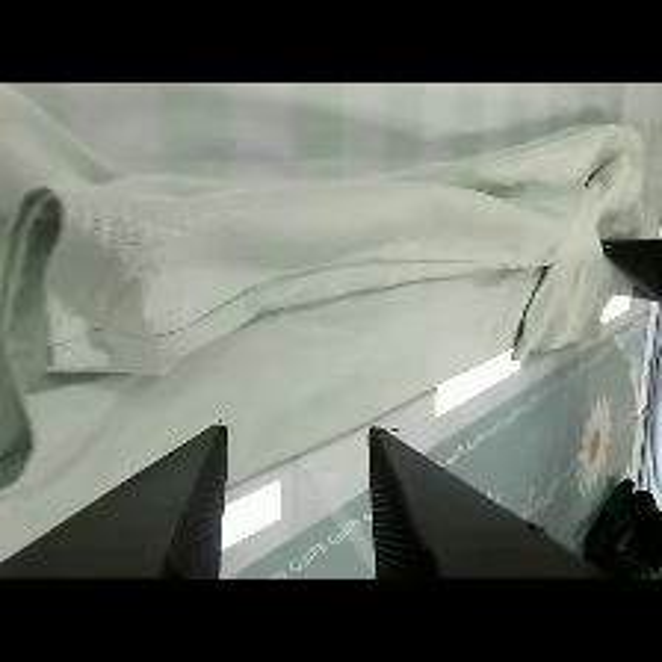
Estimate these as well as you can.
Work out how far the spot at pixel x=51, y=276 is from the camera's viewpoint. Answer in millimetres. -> approx. 245 millimetres
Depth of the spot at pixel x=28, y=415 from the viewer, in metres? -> approx. 0.251 metres
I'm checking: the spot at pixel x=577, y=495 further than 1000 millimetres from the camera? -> no
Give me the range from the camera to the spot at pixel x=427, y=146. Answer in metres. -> approx. 0.426 metres
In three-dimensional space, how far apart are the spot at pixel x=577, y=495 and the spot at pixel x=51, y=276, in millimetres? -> approx. 705 millimetres
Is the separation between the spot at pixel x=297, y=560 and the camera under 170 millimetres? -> no
